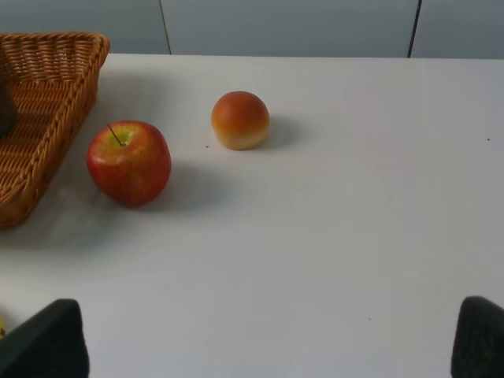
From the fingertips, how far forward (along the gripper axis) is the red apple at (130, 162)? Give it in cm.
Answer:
32.3 cm.
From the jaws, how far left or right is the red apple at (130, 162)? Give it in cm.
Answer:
Roughly 11.6 cm to the left for the red apple at (130, 162).
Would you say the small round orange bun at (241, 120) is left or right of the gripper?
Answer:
Going by the photo, left.
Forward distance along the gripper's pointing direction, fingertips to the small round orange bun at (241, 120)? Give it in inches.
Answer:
The small round orange bun at (241, 120): 16.1 in.
